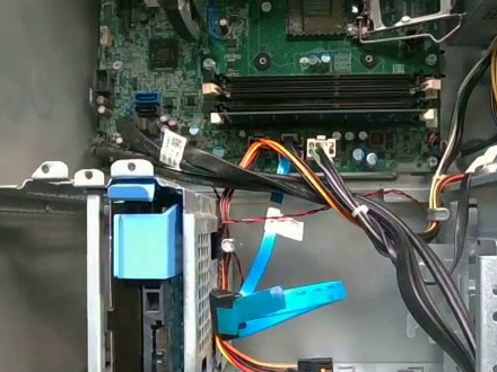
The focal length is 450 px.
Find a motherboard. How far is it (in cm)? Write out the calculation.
Position in the image: (260, 55)
Endpoints: (99, 61), (441, 61)
Apparent size = 441 - 99 = 342 px
Physical size: about 24.3 cm
Depth = focal length * physical size / apparent size = 450 * 24.3 / 342 = 32.0 cm
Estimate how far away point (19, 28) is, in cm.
23.5
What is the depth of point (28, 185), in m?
0.19
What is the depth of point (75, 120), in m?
0.29
